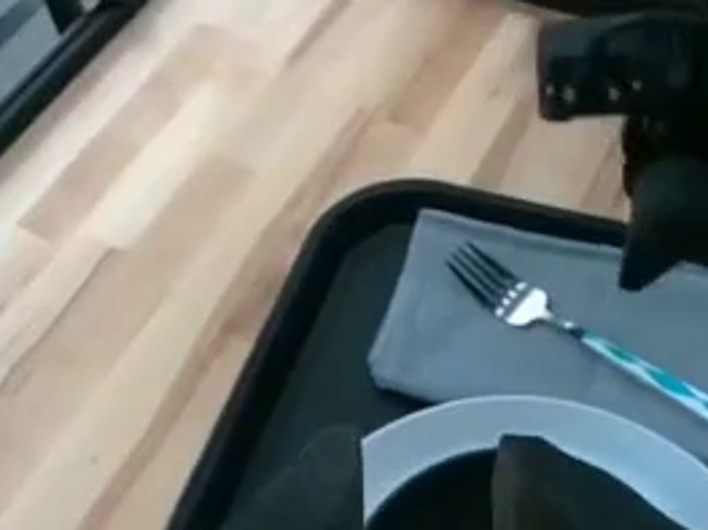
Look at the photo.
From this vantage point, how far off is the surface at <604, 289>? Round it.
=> 20 inches
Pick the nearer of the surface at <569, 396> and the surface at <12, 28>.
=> The surface at <569, 396>
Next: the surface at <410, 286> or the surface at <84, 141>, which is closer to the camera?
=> The surface at <410, 286>
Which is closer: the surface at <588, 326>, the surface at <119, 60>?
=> The surface at <588, 326>
